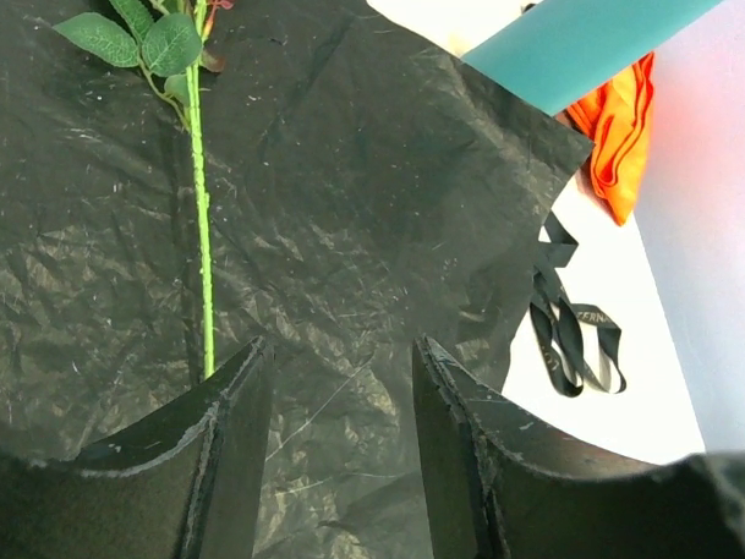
Operator: find the forward offset of the black ribbon near (558,317) from the fingertips along the gripper's axis
[centimetres]
Robot: approx. 22.2 cm
Operator: In 3D, how far are the fingertips from the black wrapping sheet near (6,263) in centimetres?
Robot: approx. 18.3 cm
Operator: side-to-side offset of the black ribbon near (558,317) from fingertips
[centimetres]
Robot: right: 21.0 cm
